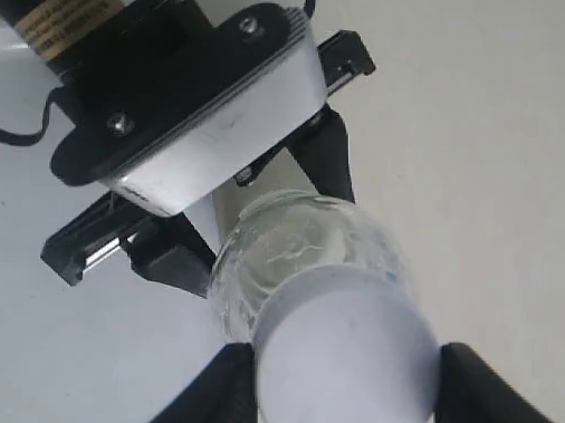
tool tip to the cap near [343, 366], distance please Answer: Approx. 18 mm.
